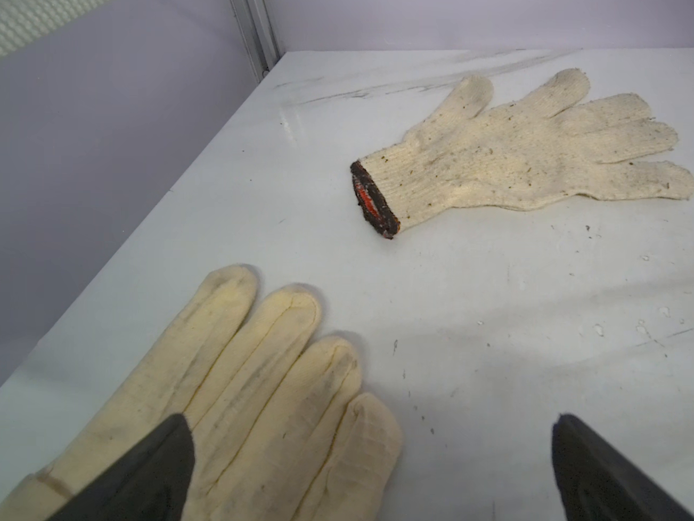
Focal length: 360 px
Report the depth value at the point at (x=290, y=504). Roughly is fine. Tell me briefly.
Its depth is about 14 centimeters.
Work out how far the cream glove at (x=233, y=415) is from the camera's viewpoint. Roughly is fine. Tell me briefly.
17 centimeters.
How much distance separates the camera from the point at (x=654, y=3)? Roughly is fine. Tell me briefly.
The point at (x=654, y=3) sits about 29 centimeters away.
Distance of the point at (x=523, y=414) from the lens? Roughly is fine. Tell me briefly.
Looks like 15 centimeters.
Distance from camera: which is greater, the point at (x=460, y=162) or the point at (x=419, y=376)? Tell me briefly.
The point at (x=460, y=162) lies farther out.
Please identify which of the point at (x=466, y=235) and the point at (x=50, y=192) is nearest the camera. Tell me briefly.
The point at (x=466, y=235).
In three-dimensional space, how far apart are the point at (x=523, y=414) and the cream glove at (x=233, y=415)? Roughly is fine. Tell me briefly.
approx 13 centimeters
